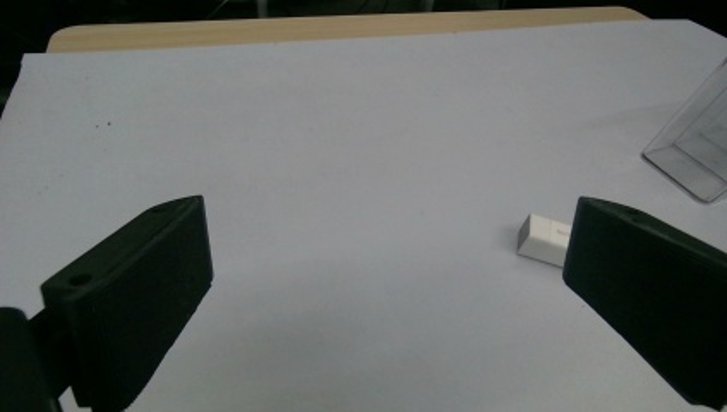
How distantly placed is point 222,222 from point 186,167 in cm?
5.4

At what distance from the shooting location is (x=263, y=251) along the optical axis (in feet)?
0.685

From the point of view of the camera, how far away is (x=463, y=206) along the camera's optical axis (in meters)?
0.248

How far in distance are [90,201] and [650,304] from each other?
0.262 m

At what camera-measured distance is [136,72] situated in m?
0.302

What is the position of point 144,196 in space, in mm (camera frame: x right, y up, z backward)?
(-133, 6, -224)

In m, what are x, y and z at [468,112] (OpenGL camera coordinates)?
(0.090, 0.081, -0.320)

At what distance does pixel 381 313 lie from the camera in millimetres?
193

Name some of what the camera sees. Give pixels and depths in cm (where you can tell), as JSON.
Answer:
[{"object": "white block", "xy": [542, 237], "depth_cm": 21.3}, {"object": "clear box", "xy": [695, 145]}]

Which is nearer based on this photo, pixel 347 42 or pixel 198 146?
pixel 198 146

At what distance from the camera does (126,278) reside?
0.199 ft

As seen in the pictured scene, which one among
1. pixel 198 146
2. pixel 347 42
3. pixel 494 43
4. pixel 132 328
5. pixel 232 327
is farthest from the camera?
pixel 494 43

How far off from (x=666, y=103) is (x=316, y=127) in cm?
35.2

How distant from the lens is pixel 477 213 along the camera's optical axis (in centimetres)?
24.6

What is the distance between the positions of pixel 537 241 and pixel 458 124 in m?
0.129

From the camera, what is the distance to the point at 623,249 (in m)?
0.076

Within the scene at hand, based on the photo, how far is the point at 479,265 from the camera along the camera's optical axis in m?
0.219

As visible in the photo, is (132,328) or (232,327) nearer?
(132,328)
